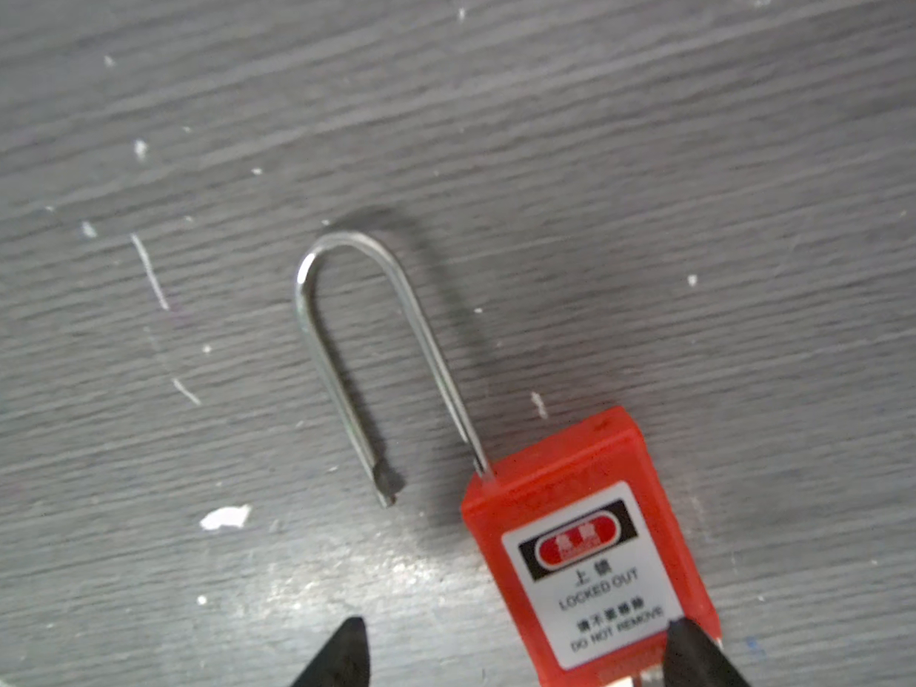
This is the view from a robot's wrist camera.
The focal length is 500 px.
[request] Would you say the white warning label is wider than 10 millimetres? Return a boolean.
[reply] true
